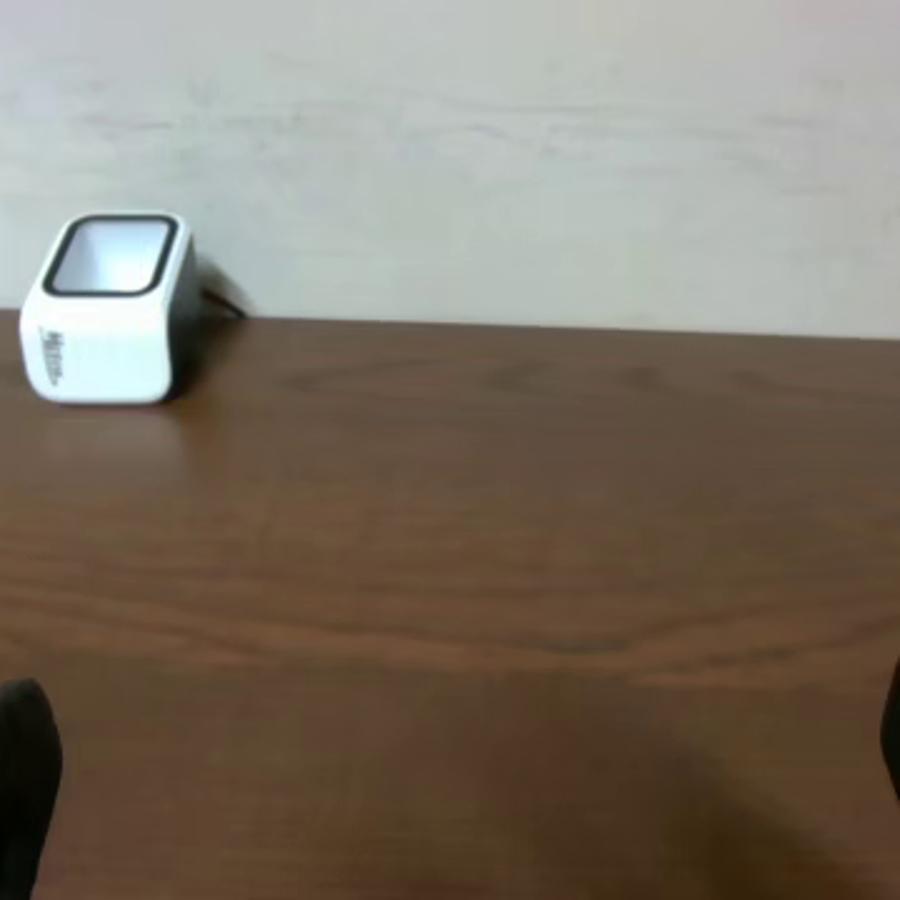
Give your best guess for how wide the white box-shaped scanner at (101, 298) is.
8.8 cm
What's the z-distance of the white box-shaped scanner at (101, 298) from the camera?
48.1 cm
